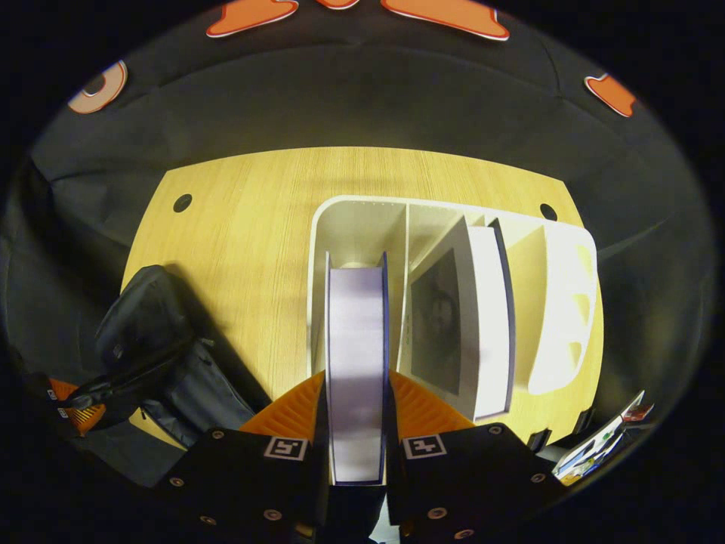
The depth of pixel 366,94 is 29 cm.
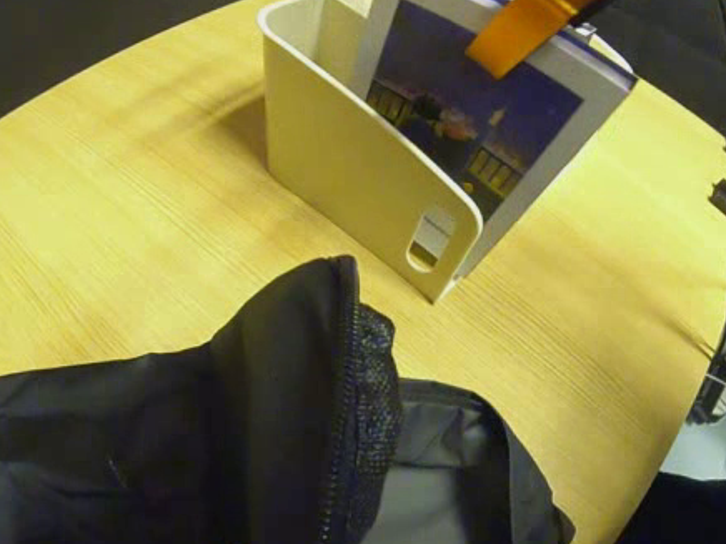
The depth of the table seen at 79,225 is 46 cm.
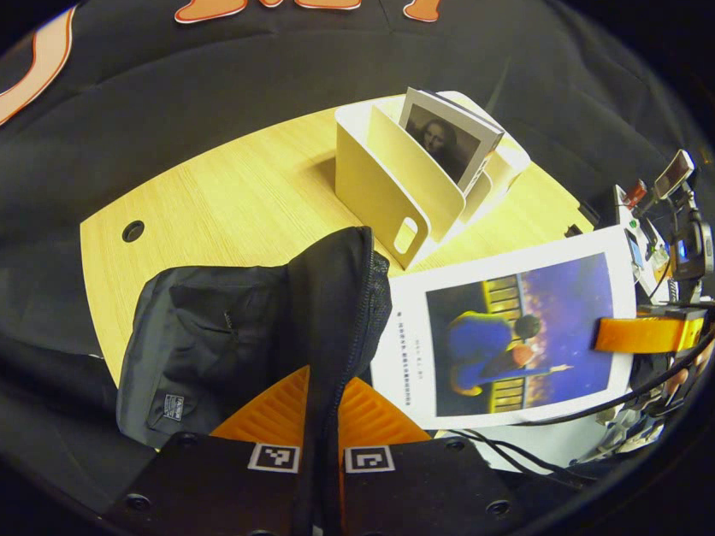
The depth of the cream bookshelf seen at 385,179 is 36 cm.
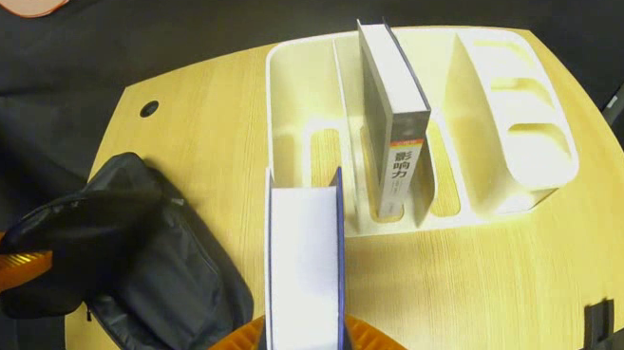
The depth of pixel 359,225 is 40 cm.
